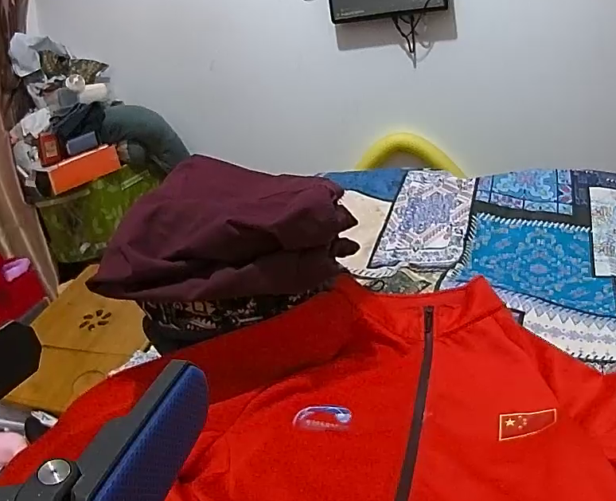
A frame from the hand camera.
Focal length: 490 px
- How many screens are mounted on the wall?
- There is one screen mounted on the wall.
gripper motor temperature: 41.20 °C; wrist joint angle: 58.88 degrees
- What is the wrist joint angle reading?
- The wrist joint angle reads 58.88 degrees.
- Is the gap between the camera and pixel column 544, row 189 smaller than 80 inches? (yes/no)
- yes
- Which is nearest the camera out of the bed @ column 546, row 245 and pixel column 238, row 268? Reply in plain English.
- Pixel column 238, row 268 is in front.
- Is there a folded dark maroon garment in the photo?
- Yes, a folded dark maroon garment is in view.
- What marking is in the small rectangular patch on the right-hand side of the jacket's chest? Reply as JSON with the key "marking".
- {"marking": "yellow stars on a red flag"}
